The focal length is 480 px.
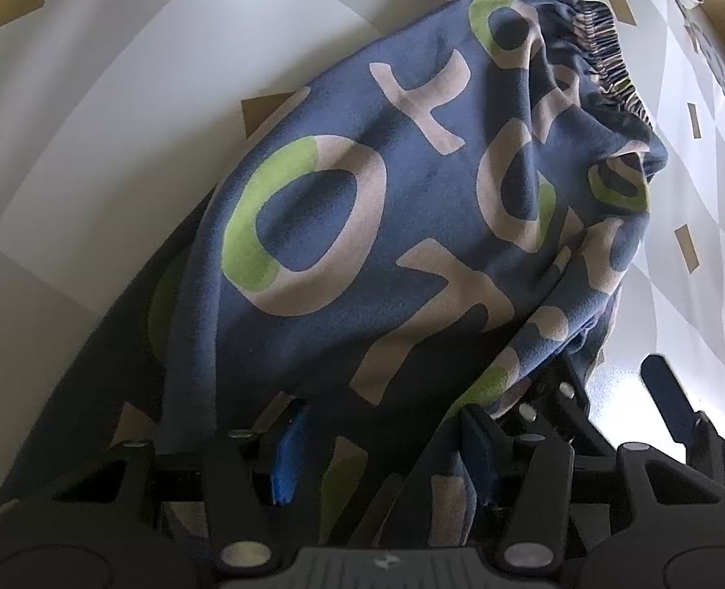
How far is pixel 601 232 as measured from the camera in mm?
231

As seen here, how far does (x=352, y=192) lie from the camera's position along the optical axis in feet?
0.599

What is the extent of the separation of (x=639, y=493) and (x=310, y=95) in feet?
0.567

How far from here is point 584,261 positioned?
8.46 inches

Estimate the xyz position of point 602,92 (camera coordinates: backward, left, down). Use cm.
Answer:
(-29.6, -17.3, -14.8)

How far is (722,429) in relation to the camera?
0.322 metres

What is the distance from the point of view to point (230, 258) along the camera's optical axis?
160 mm

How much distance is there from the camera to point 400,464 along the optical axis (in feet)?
0.601

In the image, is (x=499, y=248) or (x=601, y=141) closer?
(x=499, y=248)

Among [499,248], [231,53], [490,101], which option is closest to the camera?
[231,53]

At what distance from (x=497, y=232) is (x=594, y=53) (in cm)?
19.3

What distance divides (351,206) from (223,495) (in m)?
0.128

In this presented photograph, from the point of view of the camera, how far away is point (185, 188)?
16.0 centimetres

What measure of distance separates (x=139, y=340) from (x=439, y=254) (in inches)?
4.78

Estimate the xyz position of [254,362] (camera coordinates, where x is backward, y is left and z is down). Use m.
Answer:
(-0.161, 0.037, 0.023)

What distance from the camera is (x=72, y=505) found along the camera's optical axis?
0.214 feet

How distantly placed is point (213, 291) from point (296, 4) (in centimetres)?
14.7

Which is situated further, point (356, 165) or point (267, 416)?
point (356, 165)

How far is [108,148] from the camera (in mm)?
152

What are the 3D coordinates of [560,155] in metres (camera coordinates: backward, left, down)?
(-0.272, -0.122, -0.086)

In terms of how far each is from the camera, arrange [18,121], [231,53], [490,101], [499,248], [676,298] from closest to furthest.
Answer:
[18,121] → [231,53] → [499,248] → [490,101] → [676,298]

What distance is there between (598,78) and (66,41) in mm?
331

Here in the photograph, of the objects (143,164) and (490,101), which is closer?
(143,164)
